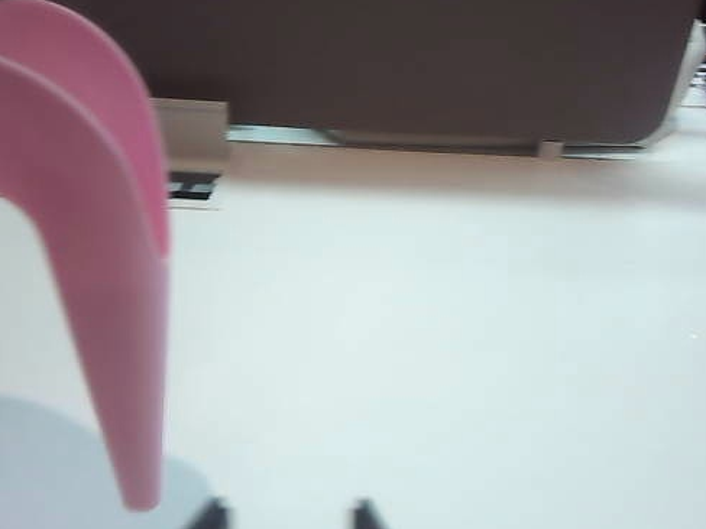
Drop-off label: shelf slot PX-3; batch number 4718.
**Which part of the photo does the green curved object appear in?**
The curved object is pink rather than green, and it appears on the left side.

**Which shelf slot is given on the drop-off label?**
PX-3

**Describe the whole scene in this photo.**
A smooth pink object curves down the left side of the view, above a plain white surface. A large dark brown panel with a rounded corner runs across the top, and two small blurry dark tips poke in at the bottom edge. The rest of the white surface is mostly empty.

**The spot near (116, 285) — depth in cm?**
18.0 cm

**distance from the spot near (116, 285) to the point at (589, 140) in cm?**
59.5 cm

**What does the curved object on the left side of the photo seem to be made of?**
Smooth plastic, by the look of it

